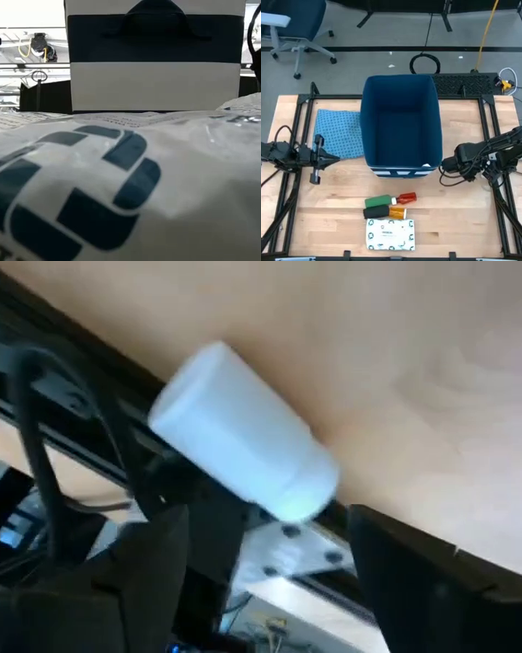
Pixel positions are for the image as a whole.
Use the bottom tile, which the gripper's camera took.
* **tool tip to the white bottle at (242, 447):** 28 mm
